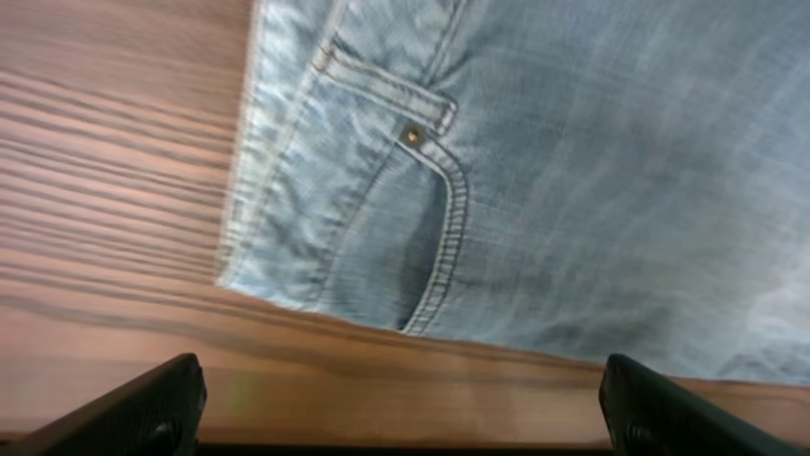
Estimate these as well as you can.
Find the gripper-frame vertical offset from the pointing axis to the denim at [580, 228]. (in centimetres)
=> down: 2.1 centimetres
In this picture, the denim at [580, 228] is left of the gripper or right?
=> right
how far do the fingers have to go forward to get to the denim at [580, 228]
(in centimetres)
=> 12.0 centimetres
